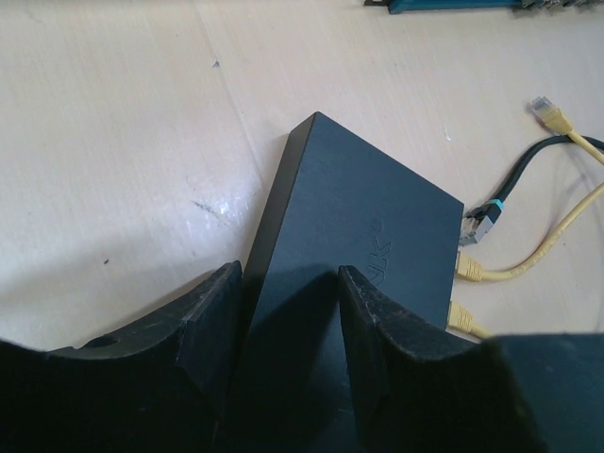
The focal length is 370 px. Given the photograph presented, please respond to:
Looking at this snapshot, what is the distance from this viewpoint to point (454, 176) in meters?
0.235

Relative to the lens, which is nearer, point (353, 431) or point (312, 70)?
point (353, 431)

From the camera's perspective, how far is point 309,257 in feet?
0.470

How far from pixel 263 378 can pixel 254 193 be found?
0.255ft

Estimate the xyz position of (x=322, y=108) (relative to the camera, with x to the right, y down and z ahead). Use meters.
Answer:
(0.009, -0.064, 0.190)

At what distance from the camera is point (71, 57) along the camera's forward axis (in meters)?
0.136

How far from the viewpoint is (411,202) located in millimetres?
175

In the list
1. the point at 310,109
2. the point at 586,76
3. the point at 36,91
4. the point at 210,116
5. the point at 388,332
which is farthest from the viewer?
the point at 586,76

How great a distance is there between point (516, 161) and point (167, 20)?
0.822ft

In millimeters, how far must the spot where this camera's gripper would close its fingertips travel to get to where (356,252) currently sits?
29

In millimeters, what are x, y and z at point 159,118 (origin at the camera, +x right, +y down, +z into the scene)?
(-59, -46, 149)

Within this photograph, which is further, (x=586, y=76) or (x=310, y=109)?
(x=586, y=76)

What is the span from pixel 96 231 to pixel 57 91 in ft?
0.174

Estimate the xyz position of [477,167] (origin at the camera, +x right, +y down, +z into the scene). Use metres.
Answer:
(0.117, -0.043, 0.249)

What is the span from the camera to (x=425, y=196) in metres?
0.180

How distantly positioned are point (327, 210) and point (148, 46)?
100 millimetres

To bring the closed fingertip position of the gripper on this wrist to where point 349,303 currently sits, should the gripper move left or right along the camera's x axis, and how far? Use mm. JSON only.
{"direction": "right", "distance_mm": 20}

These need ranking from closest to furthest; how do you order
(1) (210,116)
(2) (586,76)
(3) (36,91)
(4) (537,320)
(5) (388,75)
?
(3) (36,91) < (1) (210,116) < (5) (388,75) < (4) (537,320) < (2) (586,76)

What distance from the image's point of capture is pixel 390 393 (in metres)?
0.064

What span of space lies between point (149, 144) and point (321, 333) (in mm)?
100

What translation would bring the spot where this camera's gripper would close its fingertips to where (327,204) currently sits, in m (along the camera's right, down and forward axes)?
(0.015, -0.027, 0.001)

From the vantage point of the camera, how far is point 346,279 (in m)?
0.125

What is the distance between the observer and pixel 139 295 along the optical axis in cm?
13.6

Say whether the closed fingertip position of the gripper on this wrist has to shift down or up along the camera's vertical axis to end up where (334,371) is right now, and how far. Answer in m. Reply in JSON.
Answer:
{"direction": "down", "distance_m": 0.037}

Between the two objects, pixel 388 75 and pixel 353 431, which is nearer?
pixel 353 431

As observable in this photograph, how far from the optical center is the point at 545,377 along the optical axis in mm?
32
